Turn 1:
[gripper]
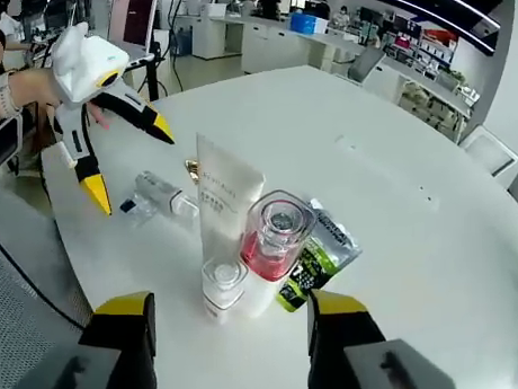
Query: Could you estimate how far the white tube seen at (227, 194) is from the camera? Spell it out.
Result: Sixteen centimetres.
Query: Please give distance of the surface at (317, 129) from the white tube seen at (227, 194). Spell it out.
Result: Forty-seven centimetres.
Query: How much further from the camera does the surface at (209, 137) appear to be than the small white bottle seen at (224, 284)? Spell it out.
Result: Thirty-three centimetres.
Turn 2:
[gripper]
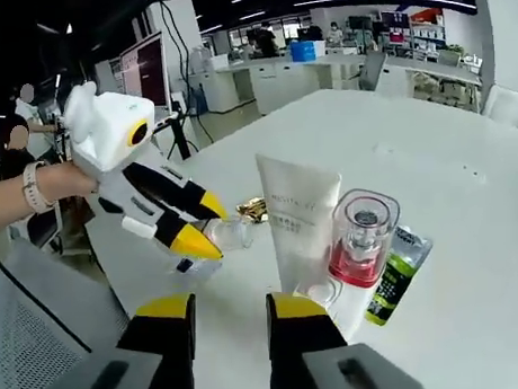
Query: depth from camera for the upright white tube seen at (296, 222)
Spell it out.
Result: Sixteen centimetres.
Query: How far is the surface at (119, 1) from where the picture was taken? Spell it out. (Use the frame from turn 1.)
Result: Forty-seven centimetres.
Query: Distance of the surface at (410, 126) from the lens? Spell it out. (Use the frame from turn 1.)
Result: Seventy-four centimetres.
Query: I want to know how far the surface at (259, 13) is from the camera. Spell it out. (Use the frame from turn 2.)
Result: Four hundred thirty-four centimetres.
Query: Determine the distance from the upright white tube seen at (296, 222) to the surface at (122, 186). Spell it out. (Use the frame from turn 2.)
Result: Fifteen centimetres.
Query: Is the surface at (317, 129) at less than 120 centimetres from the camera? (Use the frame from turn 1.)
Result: Yes.
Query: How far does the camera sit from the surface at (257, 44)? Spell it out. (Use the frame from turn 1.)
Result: Two hundred sixty-two centimetres.
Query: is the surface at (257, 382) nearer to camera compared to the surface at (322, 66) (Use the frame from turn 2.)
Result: Yes.
